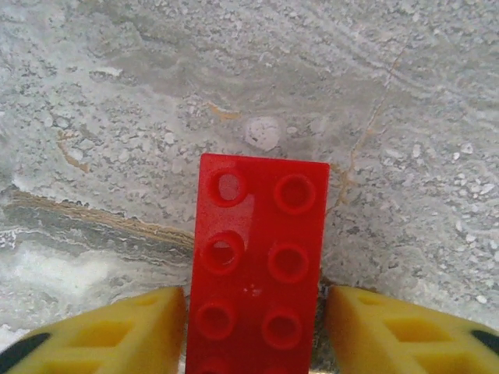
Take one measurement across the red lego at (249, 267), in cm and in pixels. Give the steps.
Real span: about 3.1 cm
Edges: (193, 263), (318, 272)
Span in the image = sqrt((318 - 193)^2 + (272 - 263)^2) = 125 px
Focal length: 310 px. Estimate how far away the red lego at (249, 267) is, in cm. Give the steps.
Depth = focal length * real span / span in the image = 310 * 3.1 / 125 = 7.7 cm
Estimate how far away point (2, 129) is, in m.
0.102
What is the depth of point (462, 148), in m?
0.086
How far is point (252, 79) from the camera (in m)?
0.092
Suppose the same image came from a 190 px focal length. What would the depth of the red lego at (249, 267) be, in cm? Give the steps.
Depth = focal length * real span / span in the image = 190 * 3.1 / 125 = 4.7 cm
